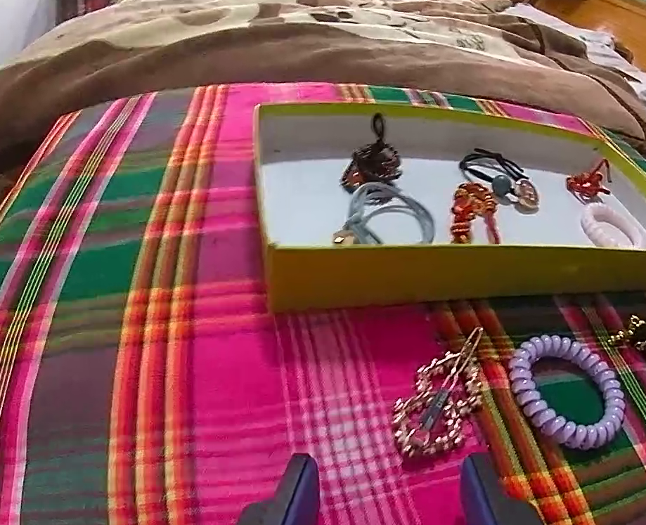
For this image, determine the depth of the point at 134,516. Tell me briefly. In this image, the depth of the point at 134,516 is roughly 10.6 centimetres.
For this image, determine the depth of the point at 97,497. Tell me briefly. In this image, the depth of the point at 97,497 is roughly 10.9 centimetres.
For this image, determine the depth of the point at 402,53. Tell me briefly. In this image, the depth of the point at 402,53 is roughly 78.2 centimetres.
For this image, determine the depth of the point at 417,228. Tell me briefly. In this image, the depth of the point at 417,228 is roughly 21.9 centimetres.
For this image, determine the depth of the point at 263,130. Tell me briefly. In this image, the depth of the point at 263,130 is roughly 26.5 centimetres.
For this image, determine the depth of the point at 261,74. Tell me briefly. In this image, the depth of the point at 261,74 is roughly 64.9 centimetres.
